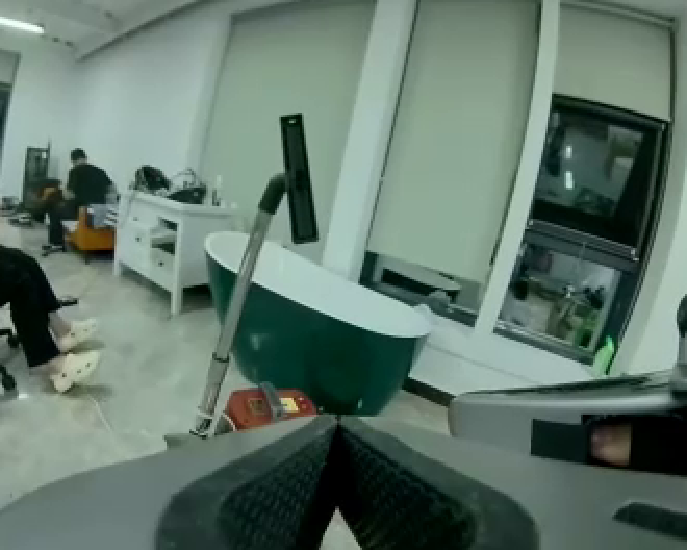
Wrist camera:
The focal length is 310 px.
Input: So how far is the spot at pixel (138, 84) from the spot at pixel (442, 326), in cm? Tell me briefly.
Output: Straight-line distance, the spot at pixel (138, 84) to the spot at pixel (442, 326): 398.3cm.
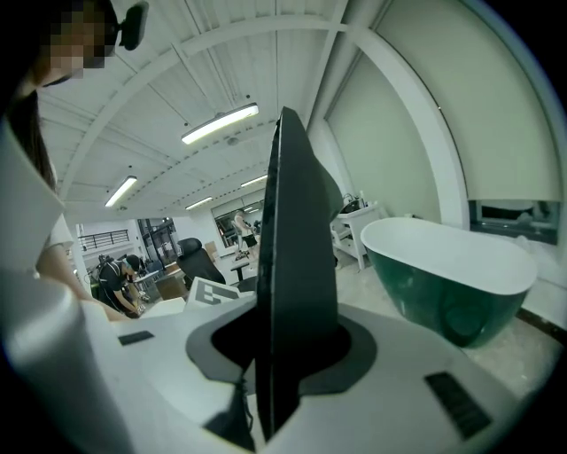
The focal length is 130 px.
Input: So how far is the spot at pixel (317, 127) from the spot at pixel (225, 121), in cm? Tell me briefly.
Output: Straight-line distance, the spot at pixel (317, 127) to the spot at pixel (225, 121): 177.0cm.
